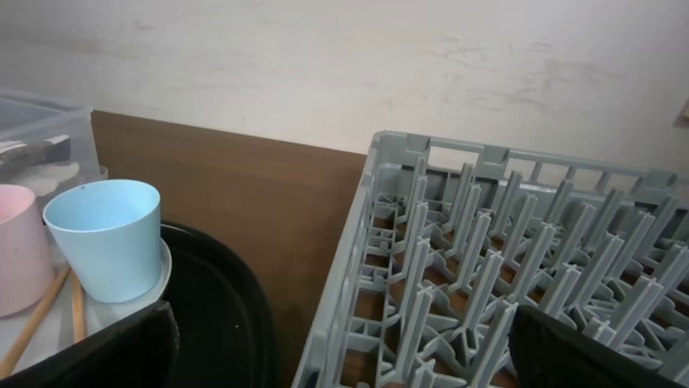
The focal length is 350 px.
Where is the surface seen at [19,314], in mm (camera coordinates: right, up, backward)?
(-259, -97, -279)

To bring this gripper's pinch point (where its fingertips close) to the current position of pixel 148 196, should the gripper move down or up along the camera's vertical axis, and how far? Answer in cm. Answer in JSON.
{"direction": "up", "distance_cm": 3.2}

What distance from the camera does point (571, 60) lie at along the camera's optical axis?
49.6 centimetres

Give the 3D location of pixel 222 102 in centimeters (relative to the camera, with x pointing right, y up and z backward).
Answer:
(-22.4, 16.9, -65.5)

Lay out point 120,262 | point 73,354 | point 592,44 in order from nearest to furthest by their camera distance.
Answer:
point 73,354 < point 120,262 < point 592,44

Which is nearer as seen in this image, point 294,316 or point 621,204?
point 294,316

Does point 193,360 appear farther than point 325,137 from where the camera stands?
No

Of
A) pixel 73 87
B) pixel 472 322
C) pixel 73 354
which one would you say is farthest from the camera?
pixel 73 87

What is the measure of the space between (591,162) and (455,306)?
0.872ft

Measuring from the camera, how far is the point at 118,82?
2.247 feet

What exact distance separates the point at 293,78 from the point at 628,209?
517 mm

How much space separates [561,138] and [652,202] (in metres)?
0.163

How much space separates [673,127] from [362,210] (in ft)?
1.736

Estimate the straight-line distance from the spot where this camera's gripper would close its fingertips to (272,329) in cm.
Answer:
19.6

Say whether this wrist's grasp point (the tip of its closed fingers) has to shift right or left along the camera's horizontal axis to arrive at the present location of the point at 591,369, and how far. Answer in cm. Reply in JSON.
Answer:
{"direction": "right", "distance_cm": 4.7}

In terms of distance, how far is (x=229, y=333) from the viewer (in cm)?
28.3

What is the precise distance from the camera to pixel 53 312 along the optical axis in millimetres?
282

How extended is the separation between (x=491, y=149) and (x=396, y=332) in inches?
10.44

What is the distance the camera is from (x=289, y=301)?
32.3 centimetres

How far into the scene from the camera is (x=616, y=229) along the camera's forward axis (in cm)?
42.2

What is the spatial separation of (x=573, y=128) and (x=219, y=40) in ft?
1.960

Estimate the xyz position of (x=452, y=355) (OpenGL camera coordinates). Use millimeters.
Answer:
(84, -122, -263)

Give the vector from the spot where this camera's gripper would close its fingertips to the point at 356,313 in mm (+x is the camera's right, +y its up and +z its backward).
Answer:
(14, -71, -214)

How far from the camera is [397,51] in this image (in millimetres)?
544

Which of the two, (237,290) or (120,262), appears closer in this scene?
(120,262)

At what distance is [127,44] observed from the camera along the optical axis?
2.111 ft

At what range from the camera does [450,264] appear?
0.371 meters
